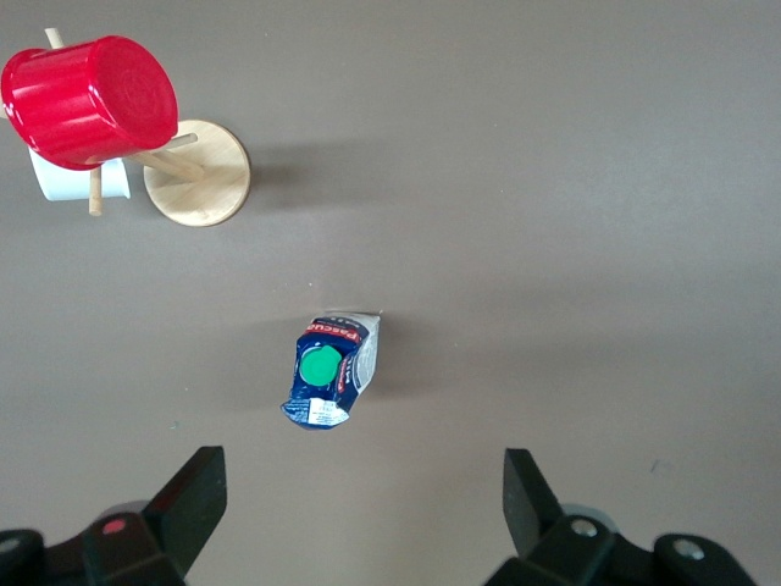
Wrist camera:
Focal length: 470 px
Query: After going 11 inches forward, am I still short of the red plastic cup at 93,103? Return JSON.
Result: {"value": false}
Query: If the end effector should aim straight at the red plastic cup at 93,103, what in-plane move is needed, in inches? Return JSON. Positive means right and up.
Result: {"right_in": -6.4, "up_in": 6.5}
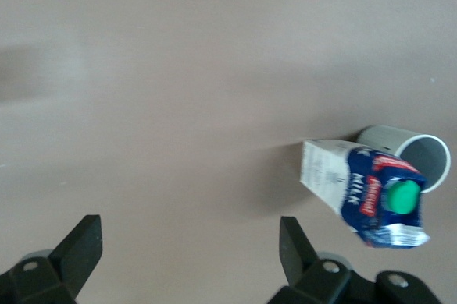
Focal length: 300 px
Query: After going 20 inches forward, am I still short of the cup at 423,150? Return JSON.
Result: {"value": false}
